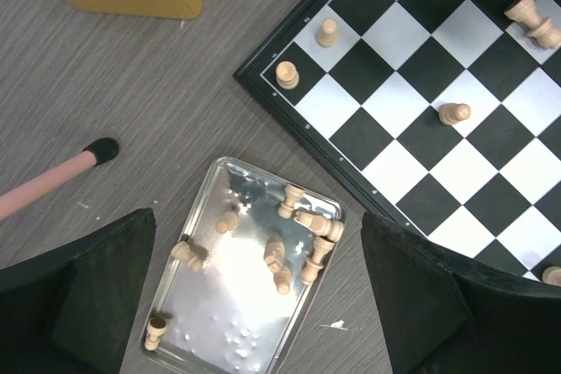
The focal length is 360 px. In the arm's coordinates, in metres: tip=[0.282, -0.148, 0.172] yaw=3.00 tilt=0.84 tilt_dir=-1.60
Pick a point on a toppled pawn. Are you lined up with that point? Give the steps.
Toppled pawn: at (182, 254)
Going straight down, the gripper lands at: (280, 187)
Gap right in the picture ≈ -0.079 m
Gap up in the picture ≈ -0.055 m
Picture right, in the arm's axes = (cos(yaw), sin(yaw)) = (cos(3.00), sin(3.00)) = (-0.990, 0.141)
Picture up, in the arm's axes = (-sin(yaw), cos(yaw)) = (-0.141, -0.990)
Move = gap right · picture right + gap up · picture up = -0.079 · (-0.990, 0.141) + (-0.055) · (-0.141, -0.990) = (0.086, 0.043) m
Target = tip + move = (0.282, -0.148) + (0.086, 0.043) = (0.368, -0.105) m
Distance to move = √(0.086² + 0.043²) = 0.096 m
Lined up (within 0.02 m)? 0.096 ≥ 0.02, so no
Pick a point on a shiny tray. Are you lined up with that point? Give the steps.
Shiny tray: at (235, 321)
Going straight down, the gripper lands at: (280, 187)
Gap right in the picture ≈ -0.040 m
Gap up in the picture ≈ -0.119 m
Picture right, in the arm's axes = (cos(yaw), sin(yaw)) = (cos(3.00), sin(3.00)) = (-0.990, 0.141)
Picture up, in the arm's axes = (-sin(yaw), cos(yaw)) = (-0.141, -0.990)
Move = gap right · picture right + gap up · picture up = -0.040 · (-0.990, 0.141) + (-0.119) · (-0.141, -0.990) = (0.056, 0.112) m
Target = tip + move = (0.282, -0.148) + (0.056, 0.112) = (0.338, -0.036) m
Distance to move = √(0.056² + 0.112²) = 0.125 m
Lined up (within 0.02 m)? 0.125 ≥ 0.02, so no
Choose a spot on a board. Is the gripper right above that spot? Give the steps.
Board: at (500, 182)
Going straight down, the gripper lands at: (280, 187)
Gap right in the picture ≈ 0.164 m
Gap up in the picture ≈ 0.007 m
Picture right, in the arm's axes = (cos(yaw), sin(yaw)) = (cos(3.00), sin(3.00)) = (-0.990, 0.141)
Picture up, in the arm's axes = (-sin(yaw), cos(yaw)) = (-0.141, -0.990)
Move = gap right · picture right + gap up · picture up = 0.164 · (-0.990, 0.141) + 0.007 · (-0.141, -0.990) = (-0.163, 0.016) m
Target = tip + move = (0.282, -0.148) + (-0.163, 0.016) = (0.119, -0.132) m
Distance to move = √((-0.163)² + 0.016²) = 0.164 m
Lined up (within 0.02 m)? 0.164 ≥ 0.02, so no
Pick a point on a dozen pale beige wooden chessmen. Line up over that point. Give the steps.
Dozen pale beige wooden chessmen: at (521, 13)
Going straight down, the gripper lands at: (280, 187)
Gap right in the picture ≈ 0.166 m
Gap up in the picture ≈ 0.125 m
Picture right, in the arm's axes = (cos(yaw), sin(yaw)) = (cos(3.00), sin(3.00)) = (-0.990, 0.141)
Picture up, in the arm's axes = (-sin(yaw), cos(yaw)) = (-0.141, -0.990)
Move = gap right · picture right + gap up · picture up = 0.166 · (-0.990, 0.141) + 0.125 · (-0.141, -0.990) = (-0.182, -0.100) m
Target = tip + move = (0.282, -0.148) + (-0.182, -0.100) = (0.100, -0.248) m
Distance to move = √((-0.182)² + (-0.100)²) = 0.208 m
Already lined up (within 0.02 m)? 0.208 ≥ 0.02, so no
